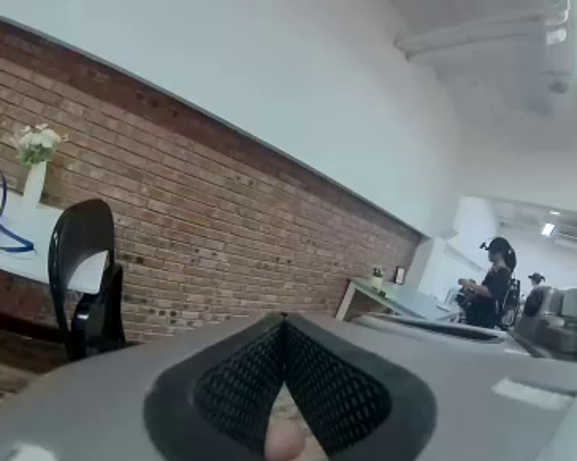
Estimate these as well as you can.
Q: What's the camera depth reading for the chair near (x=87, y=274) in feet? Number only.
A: 1.8
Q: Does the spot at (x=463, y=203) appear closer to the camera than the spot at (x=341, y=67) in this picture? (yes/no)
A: No.
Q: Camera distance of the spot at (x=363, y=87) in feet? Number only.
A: 4.8
